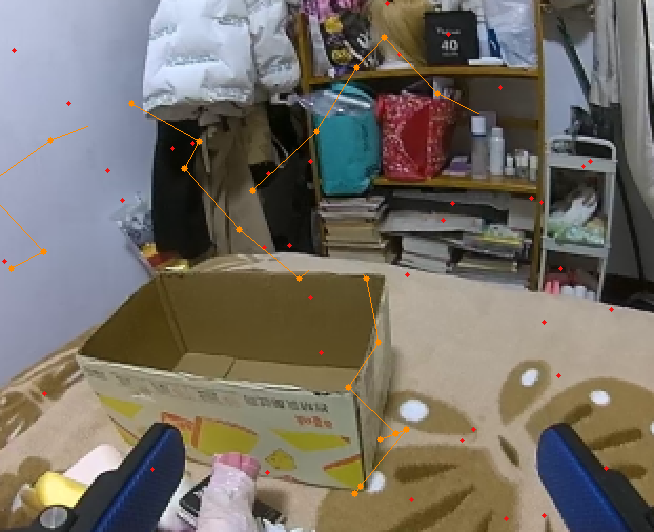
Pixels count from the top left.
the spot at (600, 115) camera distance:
85.0 centimetres
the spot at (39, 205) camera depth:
108.1 centimetres
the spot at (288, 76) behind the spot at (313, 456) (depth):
84.4 centimetres
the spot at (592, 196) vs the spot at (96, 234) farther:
the spot at (96, 234)
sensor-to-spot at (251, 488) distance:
22.5 centimetres
